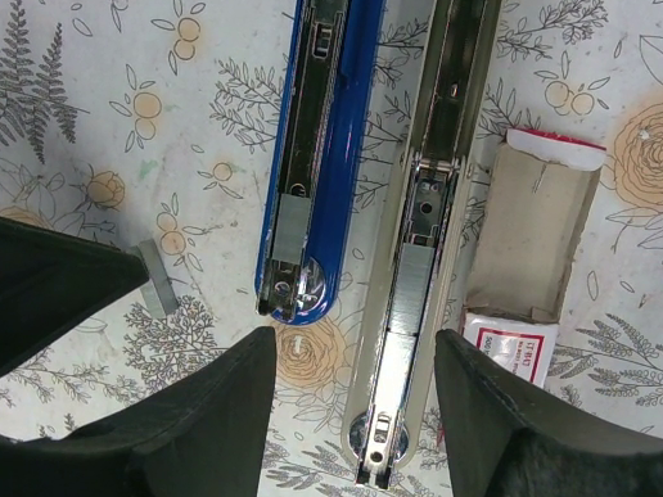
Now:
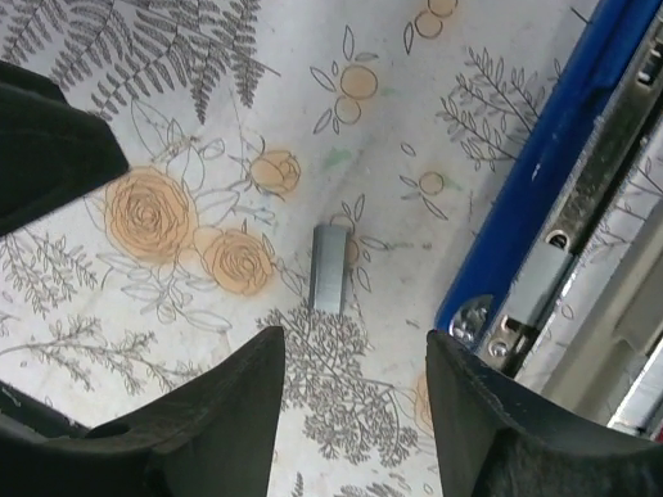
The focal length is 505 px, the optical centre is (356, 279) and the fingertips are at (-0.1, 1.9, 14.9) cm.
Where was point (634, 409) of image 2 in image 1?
[404, 319]
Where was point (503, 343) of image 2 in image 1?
[284, 284]
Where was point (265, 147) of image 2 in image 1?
[93, 171]
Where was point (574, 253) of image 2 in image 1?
[311, 198]
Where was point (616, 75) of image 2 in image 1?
[298, 53]
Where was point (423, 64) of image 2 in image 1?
[189, 80]
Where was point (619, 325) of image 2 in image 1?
[390, 255]
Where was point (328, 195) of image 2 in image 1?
[149, 200]
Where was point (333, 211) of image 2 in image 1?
[157, 211]
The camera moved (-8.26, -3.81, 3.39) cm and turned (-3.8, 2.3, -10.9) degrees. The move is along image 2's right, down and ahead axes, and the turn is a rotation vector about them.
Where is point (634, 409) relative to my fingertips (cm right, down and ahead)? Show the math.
Same point in image 1: (404, 319)
Lens distortion: small
Without the rotation = (404, 319) rotated by (3.8, -2.3, 10.9) degrees = (378, 292)
Shift in x = 378 - 634 = -256 px
Pixels from centre = 378 - 356 = 22 px
Depth = (focal length * move right - pixels from centre * move ahead) / shift = (505 * (-8.26) - 22 * 3.39) / (-256) = (-4171.3 - 74.58) / (-256) = -4245.88 / (-256) = 16.6 cm
Right of the camera = (x - centre x) * depth / focal length = (634 - 356) * 16.6 / 505 = 9.1 cm
Down from the camera = (y - centre y) * depth / focal length = (409 - 279) * 16.6 / 505 = 4.3 cm
From the fingertips = (right, down, depth) - fingertips = (9.1, 4.3, 16.6) - (-0.1, 1.9, 14.9) = (9.2, 2.4, 1.7) cm
Between the fingers? no
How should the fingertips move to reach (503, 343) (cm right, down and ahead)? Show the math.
Same point in image 1: (284, 284)
Lens distortion: small
Without the rotation = (284, 284) rotated by (3.8, -2.3, 10.9) degrees = (267, 235)
Shift in x = 267 - 503 = -236 px
Pixels from centre = 267 - 356 = -89 px
Depth = (focal length * move right - pixels from centre * move ahead) / shift = (505 * (-8.26) - (-89) * 3.39) / (-236) = (-4171.3 - (-301.71)) / (-236) = -3869.59 / (-236) = 16.4 cm
Right of the camera = (x - centre x) * depth / focal length = (503 - 356) * 16.4 / 505 = 4.8 cm
Down from the camera = (y - centre y) * depth / focal length = (343 - 279) * 16.4 / 505 = 2.1 cm
From the fingertips = (right, down, depth) - fingertips = (4.8, 2.1, 16.4) - (-0.1, 1.9, 14.9) = (4.9, 0.2, 1.5) cm
Between the fingers? maybe
